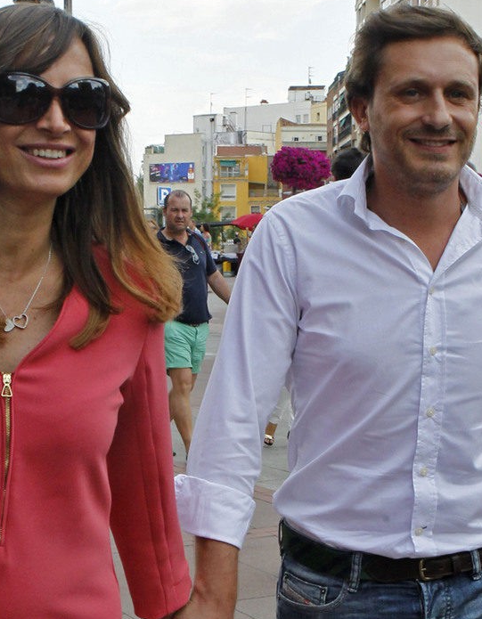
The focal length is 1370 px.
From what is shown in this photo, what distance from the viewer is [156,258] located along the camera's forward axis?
2.42 metres

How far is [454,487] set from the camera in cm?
250

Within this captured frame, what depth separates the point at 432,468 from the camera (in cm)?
249

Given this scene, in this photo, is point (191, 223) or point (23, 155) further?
point (191, 223)

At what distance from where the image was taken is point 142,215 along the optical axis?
246cm

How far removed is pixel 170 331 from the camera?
9227mm

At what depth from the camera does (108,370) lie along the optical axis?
221 cm

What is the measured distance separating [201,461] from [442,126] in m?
0.76

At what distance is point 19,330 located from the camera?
2.18 meters

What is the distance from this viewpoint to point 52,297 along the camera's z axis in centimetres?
226

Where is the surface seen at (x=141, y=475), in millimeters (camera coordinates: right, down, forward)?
(-174, 288, 2367)

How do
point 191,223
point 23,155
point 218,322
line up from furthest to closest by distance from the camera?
1. point 218,322
2. point 191,223
3. point 23,155

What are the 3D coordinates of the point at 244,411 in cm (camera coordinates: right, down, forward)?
(1, 19, 254)

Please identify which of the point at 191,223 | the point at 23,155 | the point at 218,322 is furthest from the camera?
the point at 218,322

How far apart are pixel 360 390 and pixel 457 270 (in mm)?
295

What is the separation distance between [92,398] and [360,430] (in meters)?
0.58

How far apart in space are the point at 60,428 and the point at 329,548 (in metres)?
0.66

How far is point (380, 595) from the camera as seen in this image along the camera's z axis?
8.09ft

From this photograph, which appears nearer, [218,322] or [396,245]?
[396,245]

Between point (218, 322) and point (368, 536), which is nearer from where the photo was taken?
point (368, 536)

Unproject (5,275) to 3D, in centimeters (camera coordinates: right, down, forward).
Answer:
(-39, -6, 225)

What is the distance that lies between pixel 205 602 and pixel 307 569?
0.74 feet

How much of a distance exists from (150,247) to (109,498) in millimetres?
481
